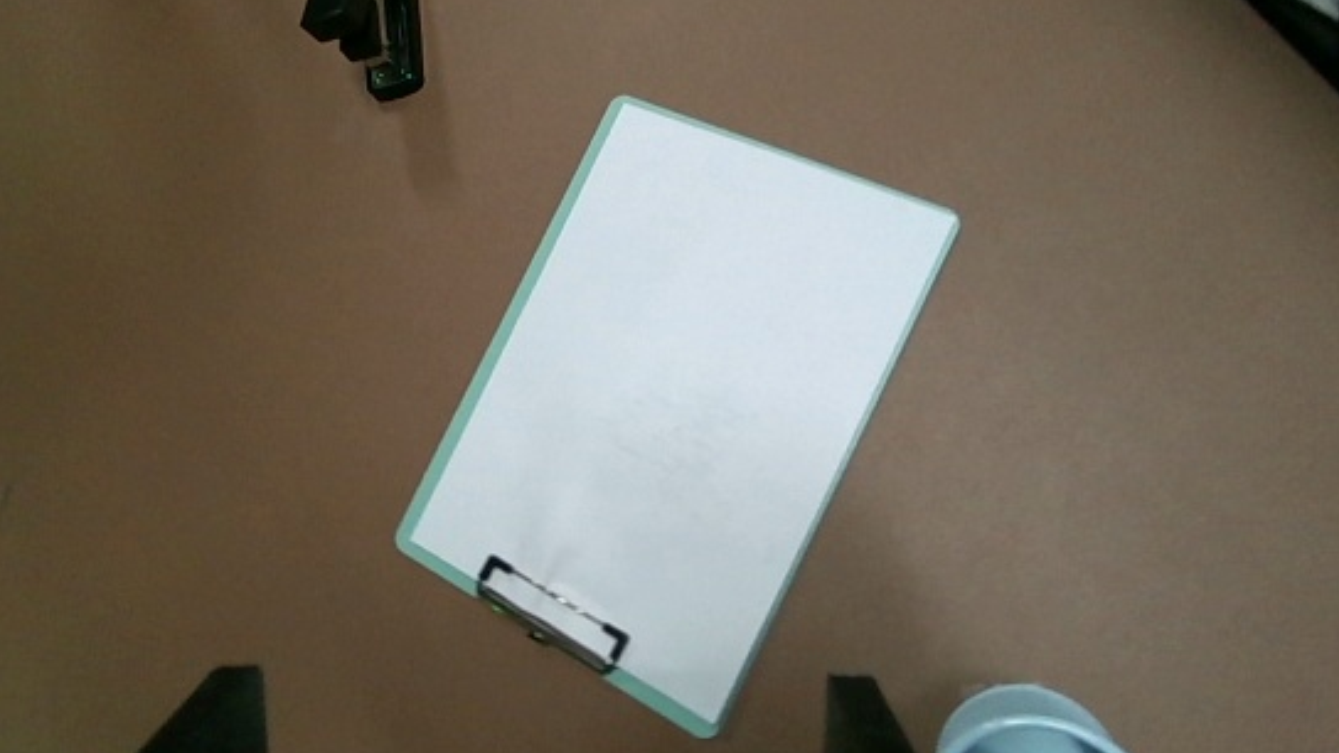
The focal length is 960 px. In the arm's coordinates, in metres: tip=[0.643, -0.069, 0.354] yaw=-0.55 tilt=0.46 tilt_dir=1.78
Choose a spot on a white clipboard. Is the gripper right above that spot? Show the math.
White clipboard: at (685, 468)
Going straight down, the gripper lands at: (816, 599)
Offset right in the picture ≈ -0.068 m
Offset up in the picture ≈ 0.070 m
Picture right, in the arm's axes = (cos(yaw), sin(yaw)) = (cos(-0.55), sin(-0.55)) = (0.853, -0.523)
Picture up, in the arm's axes = (-sin(yaw), cos(yaw)) = (0.523, 0.853)
Move = offset right * picture right + offset up * picture up = -0.068 * (0.853, -0.523) + 0.070 * (0.523, 0.853) = (-0.021, 0.095) m
Target = tip + move = (0.643, -0.069) + (-0.021, 0.095) = (0.622, 0.026) m
Length of the move = sqrt((-0.021)^2 + 0.095^2) = 0.097 m
Lined up (within 0.02 m)? 0.097 >= 0.02, so no
